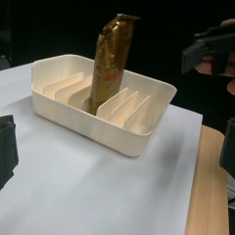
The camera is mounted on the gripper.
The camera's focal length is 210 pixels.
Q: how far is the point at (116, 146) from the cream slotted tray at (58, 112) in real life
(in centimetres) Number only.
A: 10.9
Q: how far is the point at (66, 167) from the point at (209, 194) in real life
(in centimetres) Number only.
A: 22.0
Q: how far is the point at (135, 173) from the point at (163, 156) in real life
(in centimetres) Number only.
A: 7.3
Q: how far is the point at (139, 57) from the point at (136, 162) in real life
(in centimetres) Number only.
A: 78.7
